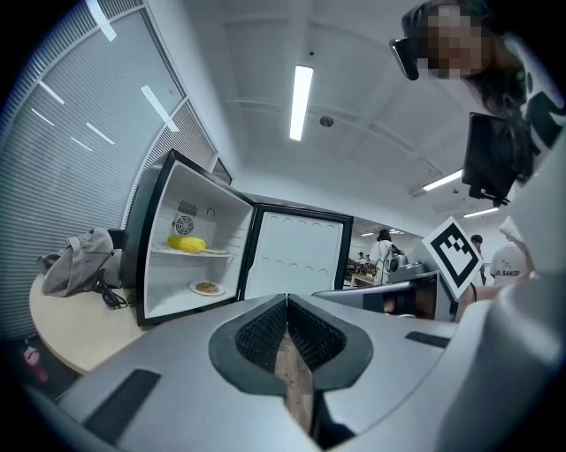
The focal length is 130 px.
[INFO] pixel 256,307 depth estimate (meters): 0.082
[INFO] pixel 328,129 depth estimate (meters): 2.284
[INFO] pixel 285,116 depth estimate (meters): 2.152
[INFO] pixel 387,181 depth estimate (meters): 2.862
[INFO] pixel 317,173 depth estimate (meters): 2.883
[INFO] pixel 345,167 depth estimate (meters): 2.898
